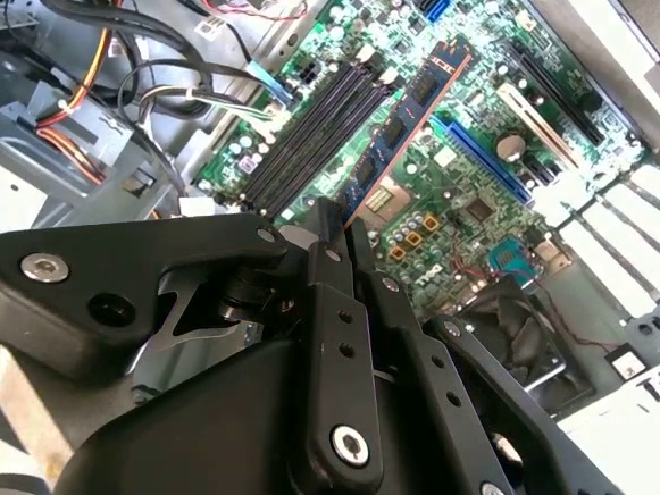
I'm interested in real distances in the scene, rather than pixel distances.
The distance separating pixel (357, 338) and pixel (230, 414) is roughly 1in.
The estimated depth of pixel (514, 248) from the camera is 15in.
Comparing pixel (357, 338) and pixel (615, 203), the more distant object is pixel (615, 203).
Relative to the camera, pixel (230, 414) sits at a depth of 3in.
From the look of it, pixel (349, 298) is 4in from the camera.
